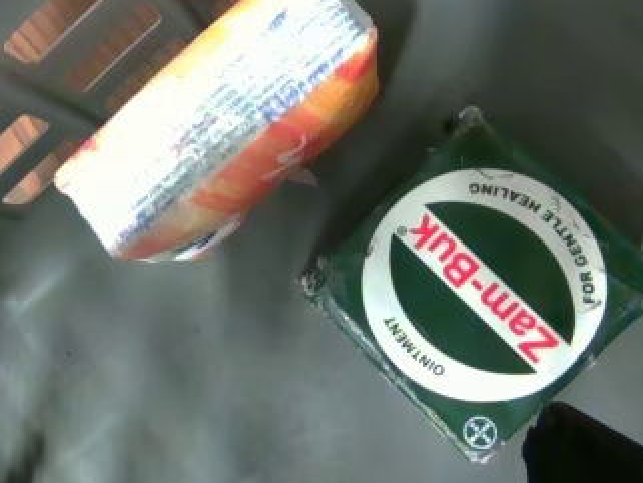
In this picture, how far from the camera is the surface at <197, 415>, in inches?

~7.5 inches

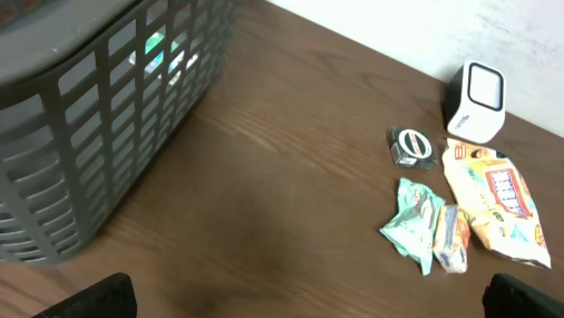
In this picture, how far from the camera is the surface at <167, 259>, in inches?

~14.6 inches

